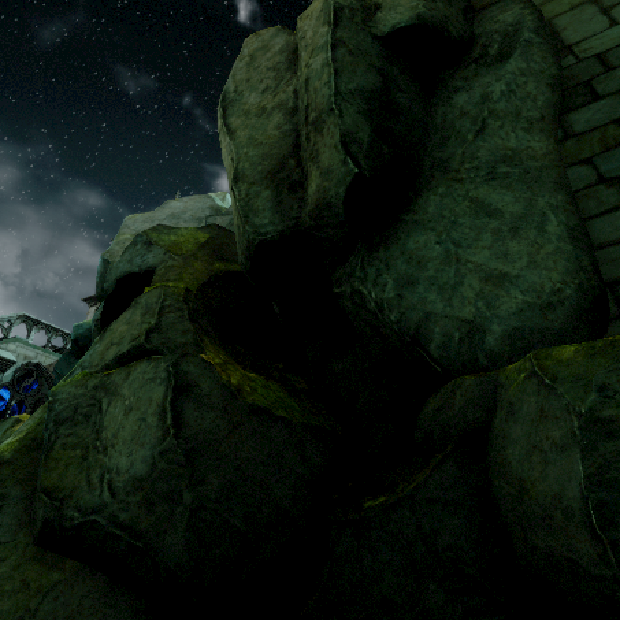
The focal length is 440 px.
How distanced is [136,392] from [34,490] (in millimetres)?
1543

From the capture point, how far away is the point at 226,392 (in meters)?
5.21

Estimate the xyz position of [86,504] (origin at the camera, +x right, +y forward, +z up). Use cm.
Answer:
(-228, 482, -199)

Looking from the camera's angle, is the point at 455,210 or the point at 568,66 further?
the point at 568,66

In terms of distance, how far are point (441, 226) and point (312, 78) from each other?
3086mm

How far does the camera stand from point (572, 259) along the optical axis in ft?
15.2

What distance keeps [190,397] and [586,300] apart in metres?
4.41

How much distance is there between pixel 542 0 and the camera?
6.80 m

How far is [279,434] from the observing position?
206 inches

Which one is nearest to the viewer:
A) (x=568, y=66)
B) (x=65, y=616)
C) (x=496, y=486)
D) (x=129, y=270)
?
(x=496, y=486)

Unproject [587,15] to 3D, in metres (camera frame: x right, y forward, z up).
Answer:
(4.25, 6.18, 4.51)

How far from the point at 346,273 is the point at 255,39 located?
19.5 feet

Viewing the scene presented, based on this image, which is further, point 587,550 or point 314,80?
point 314,80

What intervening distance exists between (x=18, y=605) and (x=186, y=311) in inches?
141

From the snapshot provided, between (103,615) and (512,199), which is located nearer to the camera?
(103,615)

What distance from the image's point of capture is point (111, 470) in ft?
16.2

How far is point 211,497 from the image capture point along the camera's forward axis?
4.67 metres

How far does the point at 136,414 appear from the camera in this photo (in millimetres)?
5200

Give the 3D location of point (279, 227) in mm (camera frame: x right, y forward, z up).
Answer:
(-402, 6111, 1166)

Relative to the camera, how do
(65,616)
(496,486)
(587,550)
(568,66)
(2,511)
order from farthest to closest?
(568,66) → (2,511) → (65,616) → (496,486) → (587,550)

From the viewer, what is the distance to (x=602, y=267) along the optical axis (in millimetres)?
4545

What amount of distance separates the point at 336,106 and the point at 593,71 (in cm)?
366

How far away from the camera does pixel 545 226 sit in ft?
16.1
